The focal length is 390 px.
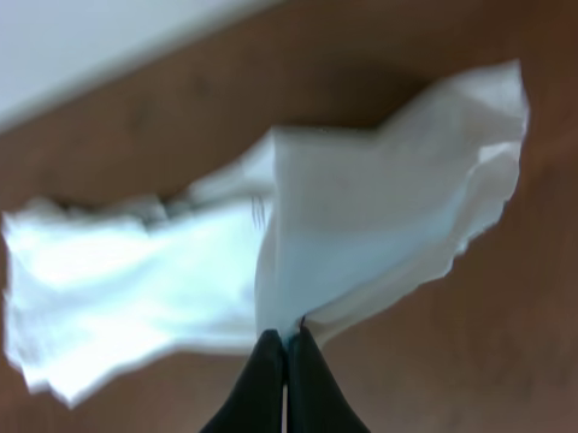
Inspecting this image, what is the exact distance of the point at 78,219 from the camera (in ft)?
1.512

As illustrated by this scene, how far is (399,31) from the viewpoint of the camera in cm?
44.5

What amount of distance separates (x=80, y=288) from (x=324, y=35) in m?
0.399

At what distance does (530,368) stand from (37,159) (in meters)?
0.607

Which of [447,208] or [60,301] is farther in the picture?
[60,301]

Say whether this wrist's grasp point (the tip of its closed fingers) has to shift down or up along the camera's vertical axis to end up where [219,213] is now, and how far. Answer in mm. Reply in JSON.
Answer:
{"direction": "up", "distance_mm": 38}

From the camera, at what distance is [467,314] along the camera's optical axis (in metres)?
0.380

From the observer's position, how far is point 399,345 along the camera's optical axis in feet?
1.266

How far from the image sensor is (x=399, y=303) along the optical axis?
39.3 centimetres

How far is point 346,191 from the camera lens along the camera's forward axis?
0.388m

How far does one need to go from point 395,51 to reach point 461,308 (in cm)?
28.8

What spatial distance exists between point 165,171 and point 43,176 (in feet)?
0.551

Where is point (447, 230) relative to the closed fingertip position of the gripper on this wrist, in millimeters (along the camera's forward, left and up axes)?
(281, -153, 21)

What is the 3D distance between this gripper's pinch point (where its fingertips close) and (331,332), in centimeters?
31.7

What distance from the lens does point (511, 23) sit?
42.4 centimetres

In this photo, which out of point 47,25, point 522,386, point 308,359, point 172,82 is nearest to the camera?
point 308,359

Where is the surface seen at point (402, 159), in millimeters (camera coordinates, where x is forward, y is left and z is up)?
(386, -113, 57)

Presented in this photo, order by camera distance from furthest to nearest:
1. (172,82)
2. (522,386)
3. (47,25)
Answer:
1. (172,82)
2. (47,25)
3. (522,386)

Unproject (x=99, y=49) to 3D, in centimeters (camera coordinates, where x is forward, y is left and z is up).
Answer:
(46.3, 22.7, 20.0)

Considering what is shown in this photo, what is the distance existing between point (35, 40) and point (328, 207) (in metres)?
0.366

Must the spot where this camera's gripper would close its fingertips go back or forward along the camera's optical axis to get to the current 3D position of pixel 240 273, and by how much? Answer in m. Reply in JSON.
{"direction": "forward", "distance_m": 0.307}

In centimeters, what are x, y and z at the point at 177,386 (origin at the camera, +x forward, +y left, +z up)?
(41.6, 11.9, -18.2)

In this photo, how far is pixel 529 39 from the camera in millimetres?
417

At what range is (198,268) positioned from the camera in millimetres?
399

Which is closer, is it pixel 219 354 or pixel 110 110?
pixel 219 354

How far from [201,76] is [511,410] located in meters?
0.486

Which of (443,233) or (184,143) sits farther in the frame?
(184,143)
